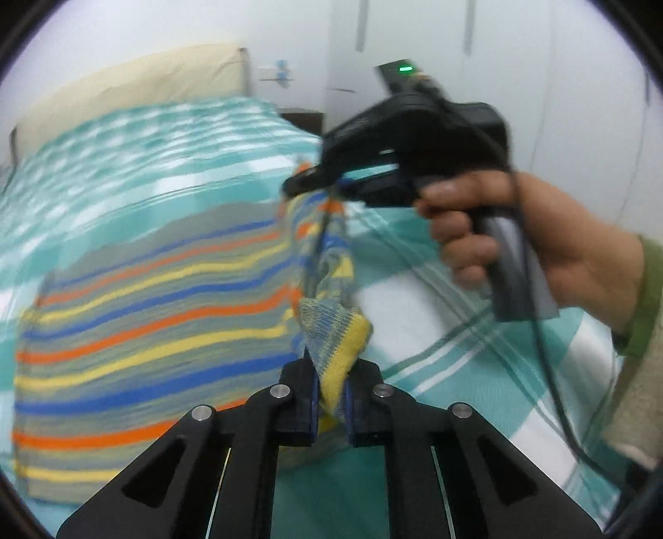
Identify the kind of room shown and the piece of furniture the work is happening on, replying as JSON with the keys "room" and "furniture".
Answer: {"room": "bedroom", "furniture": "bed"}
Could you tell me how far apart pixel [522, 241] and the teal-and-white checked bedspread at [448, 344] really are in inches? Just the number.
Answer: 3.9
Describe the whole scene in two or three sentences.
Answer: A striped knitted item in grey, blue, orange and yellow lies on a bed with a teal-and-white checked cover. A person's hand reaches in from the right with a black handheld gripper that has a small green light and a cable, and dark jaws at the bottom of the view also grasp the fabric. Behind the bed are a pale headboard, a white wall and white cupboard doors.
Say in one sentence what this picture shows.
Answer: A hand holds a black gripper device that is pinching a striped knitted cloth on a bed, while the black jaws of another gripper hold the cloth in the foreground.
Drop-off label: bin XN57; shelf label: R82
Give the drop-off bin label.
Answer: The drop-off bin label is XN57.
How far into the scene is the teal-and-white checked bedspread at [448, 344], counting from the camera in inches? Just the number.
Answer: 7.0
